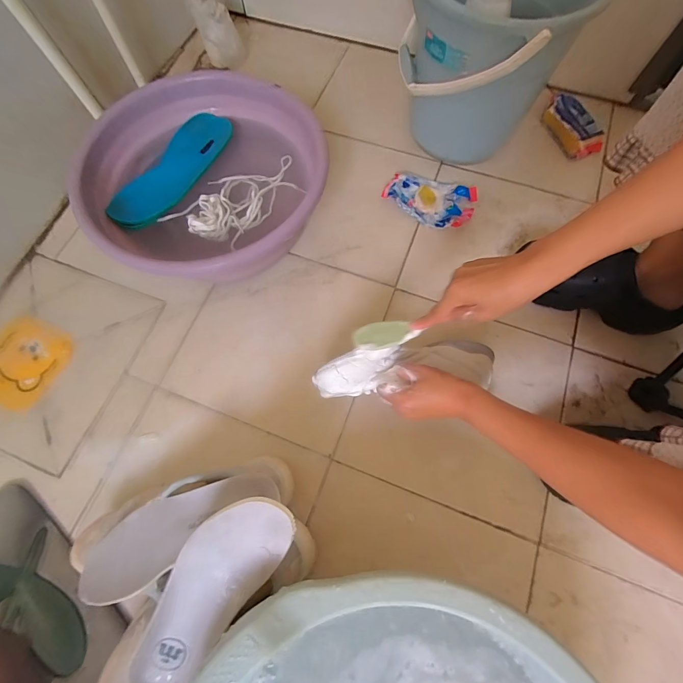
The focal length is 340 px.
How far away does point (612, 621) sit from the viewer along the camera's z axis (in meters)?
0.43

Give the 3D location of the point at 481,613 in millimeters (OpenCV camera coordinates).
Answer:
(120, 233, 290)

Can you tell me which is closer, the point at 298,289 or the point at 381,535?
the point at 381,535

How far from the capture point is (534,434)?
318 mm

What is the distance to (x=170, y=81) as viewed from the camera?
56.1 centimetres

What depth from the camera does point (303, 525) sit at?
1.454 feet

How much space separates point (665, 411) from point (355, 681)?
53.8 cm

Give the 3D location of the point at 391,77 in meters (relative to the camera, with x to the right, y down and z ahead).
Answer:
(0.107, -0.567, 0.727)

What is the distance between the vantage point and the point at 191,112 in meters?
0.60

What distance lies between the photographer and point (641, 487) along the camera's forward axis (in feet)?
0.83

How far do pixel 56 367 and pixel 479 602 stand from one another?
670mm

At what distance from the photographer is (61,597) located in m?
0.44

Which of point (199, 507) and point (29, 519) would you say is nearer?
point (199, 507)

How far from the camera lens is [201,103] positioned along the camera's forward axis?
593mm

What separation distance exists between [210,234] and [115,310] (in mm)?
227

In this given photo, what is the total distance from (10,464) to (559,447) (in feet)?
2.34

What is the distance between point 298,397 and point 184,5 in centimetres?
85.6

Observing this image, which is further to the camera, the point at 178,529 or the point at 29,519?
the point at 29,519

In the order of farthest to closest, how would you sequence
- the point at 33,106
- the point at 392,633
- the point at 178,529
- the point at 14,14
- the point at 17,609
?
the point at 33,106 > the point at 14,14 > the point at 17,609 > the point at 178,529 > the point at 392,633

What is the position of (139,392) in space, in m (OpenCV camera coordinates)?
(-0.323, 0.082, 0.541)

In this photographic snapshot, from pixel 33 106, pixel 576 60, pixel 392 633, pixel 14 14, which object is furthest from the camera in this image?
pixel 576 60

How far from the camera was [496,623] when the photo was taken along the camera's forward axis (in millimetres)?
286

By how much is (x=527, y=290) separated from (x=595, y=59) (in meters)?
0.64
